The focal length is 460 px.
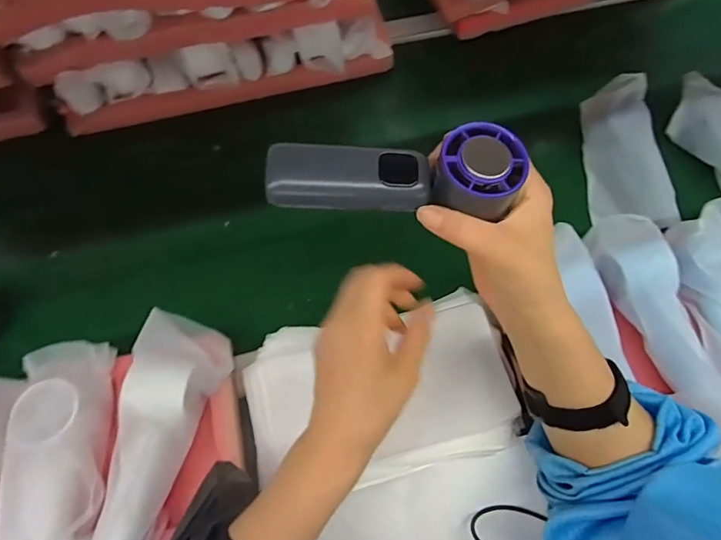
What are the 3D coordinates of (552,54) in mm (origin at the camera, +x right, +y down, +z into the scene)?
(383, -431, 874)

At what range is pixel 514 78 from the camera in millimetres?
963

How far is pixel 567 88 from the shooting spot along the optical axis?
35.47 inches

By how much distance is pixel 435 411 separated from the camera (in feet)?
1.443

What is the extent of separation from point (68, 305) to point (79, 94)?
0.263 meters

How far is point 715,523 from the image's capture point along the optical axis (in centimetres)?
23.1

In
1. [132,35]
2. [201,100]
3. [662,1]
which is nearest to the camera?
[132,35]

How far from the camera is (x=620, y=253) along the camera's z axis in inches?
16.69

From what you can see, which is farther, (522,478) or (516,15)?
(516,15)

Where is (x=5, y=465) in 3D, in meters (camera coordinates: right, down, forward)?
(-0.283, 0.156, 0.398)

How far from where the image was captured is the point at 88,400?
424mm

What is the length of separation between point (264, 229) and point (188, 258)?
0.121m

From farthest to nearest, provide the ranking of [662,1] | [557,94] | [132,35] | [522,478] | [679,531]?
[557,94] > [662,1] > [132,35] > [522,478] > [679,531]

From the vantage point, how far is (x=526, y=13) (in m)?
0.637

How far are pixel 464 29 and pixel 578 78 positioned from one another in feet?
1.203

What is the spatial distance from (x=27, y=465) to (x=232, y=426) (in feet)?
0.512

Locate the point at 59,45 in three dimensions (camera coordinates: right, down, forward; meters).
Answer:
(-0.366, -0.276, 0.591)

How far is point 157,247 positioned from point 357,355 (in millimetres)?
474

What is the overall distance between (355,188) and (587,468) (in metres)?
0.268

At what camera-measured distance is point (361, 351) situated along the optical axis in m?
0.304

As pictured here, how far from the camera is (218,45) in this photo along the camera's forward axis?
0.592 metres

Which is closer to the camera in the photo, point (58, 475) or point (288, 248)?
point (58, 475)

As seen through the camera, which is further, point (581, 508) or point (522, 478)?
point (522, 478)
